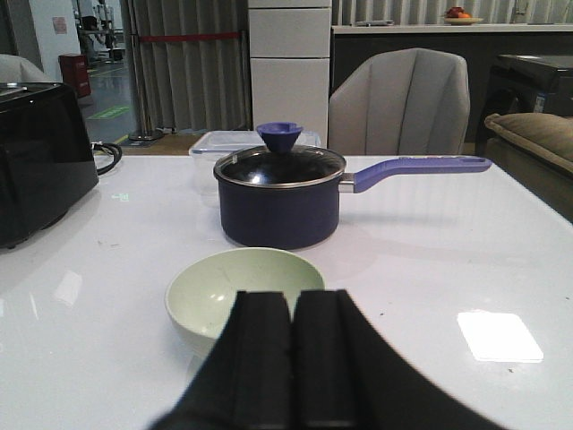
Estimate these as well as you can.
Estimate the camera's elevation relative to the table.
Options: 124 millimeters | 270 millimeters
270 millimeters
